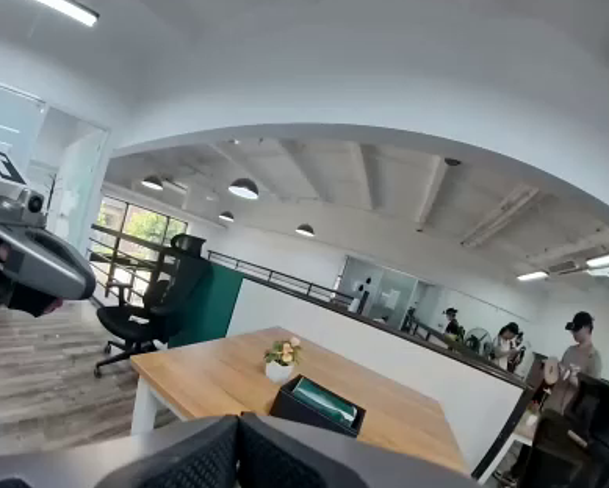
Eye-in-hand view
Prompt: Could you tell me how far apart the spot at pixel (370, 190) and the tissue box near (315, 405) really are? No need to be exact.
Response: ~6.0 m

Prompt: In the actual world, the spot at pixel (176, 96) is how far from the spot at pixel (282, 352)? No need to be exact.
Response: ~3.2 m

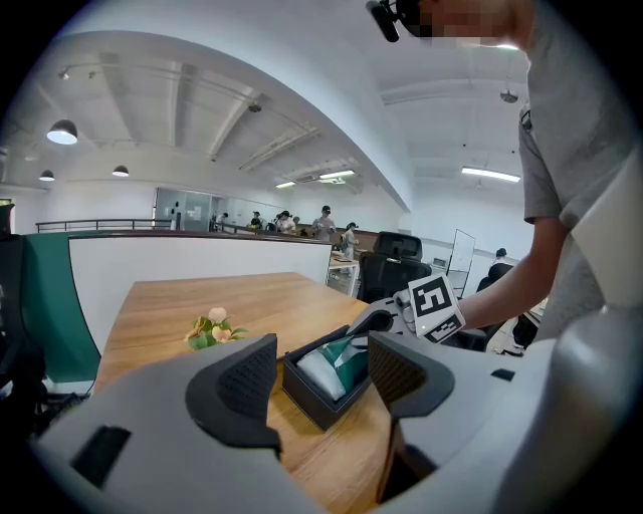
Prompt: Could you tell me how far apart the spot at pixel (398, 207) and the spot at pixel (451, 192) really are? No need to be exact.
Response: ~1.6 m

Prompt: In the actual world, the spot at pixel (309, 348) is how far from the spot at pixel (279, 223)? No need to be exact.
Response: ~3.5 m

